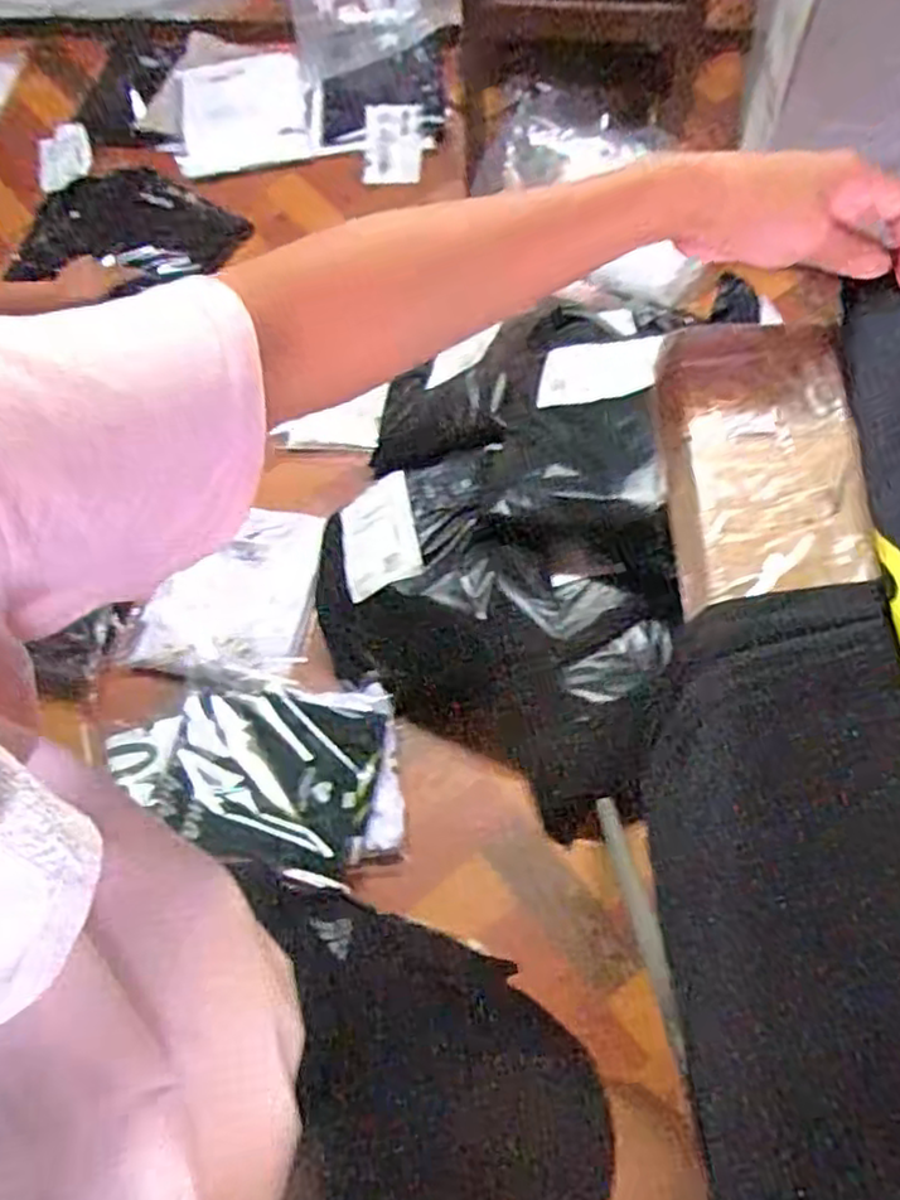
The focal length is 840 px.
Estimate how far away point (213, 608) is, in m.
1.156
